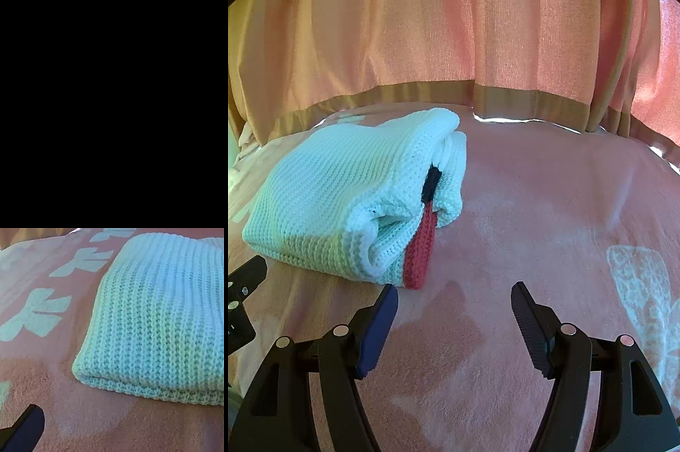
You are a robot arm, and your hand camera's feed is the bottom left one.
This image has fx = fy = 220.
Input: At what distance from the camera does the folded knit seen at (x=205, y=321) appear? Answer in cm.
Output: 15.6 cm
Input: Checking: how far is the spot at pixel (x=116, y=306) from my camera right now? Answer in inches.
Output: 7.3 in
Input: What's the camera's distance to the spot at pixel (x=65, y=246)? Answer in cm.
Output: 44.8 cm
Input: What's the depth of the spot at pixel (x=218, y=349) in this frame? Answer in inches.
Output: 5.6 in
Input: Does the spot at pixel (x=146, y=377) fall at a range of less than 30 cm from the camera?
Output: Yes
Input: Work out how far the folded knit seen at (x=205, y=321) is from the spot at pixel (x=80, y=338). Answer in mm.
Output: 137 mm
